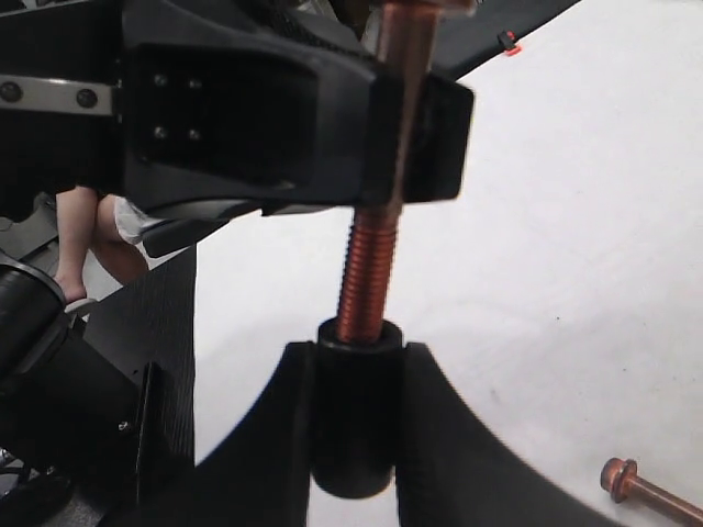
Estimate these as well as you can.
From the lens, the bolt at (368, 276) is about 10.1 centimeters away.
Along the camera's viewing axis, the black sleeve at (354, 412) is 10.5 centimeters out.
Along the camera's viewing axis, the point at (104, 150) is 14.5 centimeters out.
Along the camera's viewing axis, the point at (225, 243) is 63.9 centimeters out.
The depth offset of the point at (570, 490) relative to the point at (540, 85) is -30.3 centimeters.
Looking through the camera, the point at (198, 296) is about 57.4 centimeters away.
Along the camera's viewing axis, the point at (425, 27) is 8.8 centimeters out.
